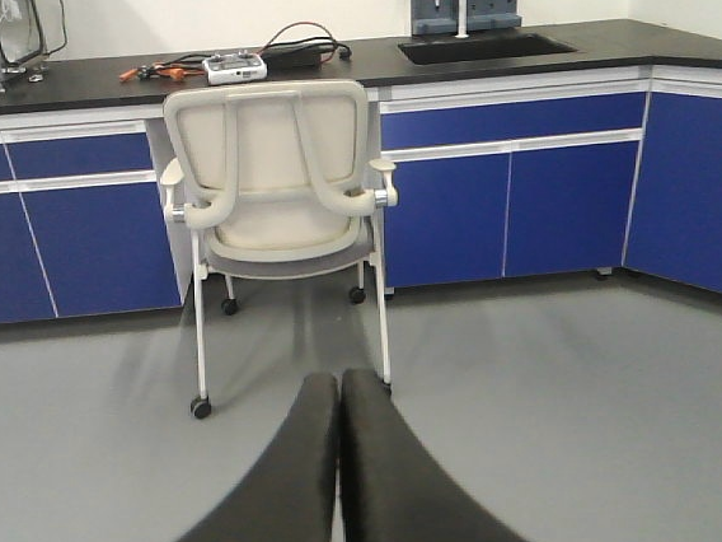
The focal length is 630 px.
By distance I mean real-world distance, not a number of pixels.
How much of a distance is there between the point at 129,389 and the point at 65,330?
0.442 metres

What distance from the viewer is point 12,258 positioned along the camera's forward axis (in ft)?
5.982

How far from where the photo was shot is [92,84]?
178.6cm

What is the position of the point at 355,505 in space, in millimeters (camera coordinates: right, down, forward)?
(-1, 33, 89)

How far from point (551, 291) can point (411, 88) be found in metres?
0.837

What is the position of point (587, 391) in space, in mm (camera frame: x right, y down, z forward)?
(582, 309, 1656)

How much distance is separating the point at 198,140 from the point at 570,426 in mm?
1086

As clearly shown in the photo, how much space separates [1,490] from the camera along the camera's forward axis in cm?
143.9

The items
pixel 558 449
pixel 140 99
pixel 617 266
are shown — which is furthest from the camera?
pixel 617 266

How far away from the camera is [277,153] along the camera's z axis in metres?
1.312

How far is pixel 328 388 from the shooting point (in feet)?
0.357

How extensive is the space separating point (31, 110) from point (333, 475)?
5.964 ft

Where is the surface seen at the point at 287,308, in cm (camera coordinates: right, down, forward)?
(-24.4, 12.5, 208.7)

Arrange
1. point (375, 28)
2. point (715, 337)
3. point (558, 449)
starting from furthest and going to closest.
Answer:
point (375, 28)
point (715, 337)
point (558, 449)

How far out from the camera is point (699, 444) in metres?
1.474

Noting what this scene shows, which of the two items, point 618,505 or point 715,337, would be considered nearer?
point 618,505

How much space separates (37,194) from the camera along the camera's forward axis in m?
1.737

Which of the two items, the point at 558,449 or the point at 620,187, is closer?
the point at 558,449

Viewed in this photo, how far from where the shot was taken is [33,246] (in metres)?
1.813

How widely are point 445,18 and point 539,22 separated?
0.374 m

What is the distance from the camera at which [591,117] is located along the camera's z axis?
181.6 cm

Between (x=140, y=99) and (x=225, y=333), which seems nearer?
(x=140, y=99)

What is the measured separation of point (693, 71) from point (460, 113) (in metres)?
0.614
